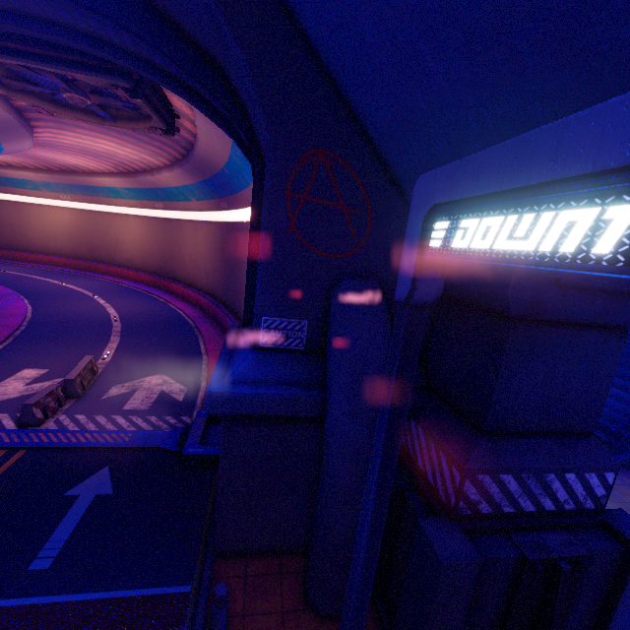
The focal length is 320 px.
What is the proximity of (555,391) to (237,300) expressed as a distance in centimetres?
1904

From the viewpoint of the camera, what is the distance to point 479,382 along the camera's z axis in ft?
16.8

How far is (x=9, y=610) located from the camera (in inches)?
217

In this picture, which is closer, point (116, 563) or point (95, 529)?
point (116, 563)

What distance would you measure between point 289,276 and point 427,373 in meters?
3.53

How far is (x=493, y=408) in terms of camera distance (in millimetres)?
4859

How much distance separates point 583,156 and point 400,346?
171 centimetres

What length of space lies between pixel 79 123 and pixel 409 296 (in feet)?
78.2

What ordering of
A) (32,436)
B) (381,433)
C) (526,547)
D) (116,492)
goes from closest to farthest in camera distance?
(381,433) → (526,547) → (116,492) → (32,436)

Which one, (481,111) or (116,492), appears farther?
(116,492)

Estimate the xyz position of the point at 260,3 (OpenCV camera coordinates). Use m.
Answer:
(-0.85, -4.86, 4.91)

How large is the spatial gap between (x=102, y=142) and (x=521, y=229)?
2867 cm

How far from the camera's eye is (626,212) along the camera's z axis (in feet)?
3.52

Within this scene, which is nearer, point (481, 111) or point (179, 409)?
point (481, 111)

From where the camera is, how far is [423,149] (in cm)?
451

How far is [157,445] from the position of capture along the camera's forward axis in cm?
1000

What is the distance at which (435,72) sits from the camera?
11.2 feet

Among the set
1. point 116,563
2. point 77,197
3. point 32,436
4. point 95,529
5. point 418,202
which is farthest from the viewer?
point 77,197

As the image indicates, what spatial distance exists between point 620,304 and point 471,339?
1.99m

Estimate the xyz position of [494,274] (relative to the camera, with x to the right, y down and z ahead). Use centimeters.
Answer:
(253, -57, 443)

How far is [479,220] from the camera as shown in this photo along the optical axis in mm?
1796

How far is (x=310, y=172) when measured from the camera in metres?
5.60

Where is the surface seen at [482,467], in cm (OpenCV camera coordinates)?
(255, 231, 479)
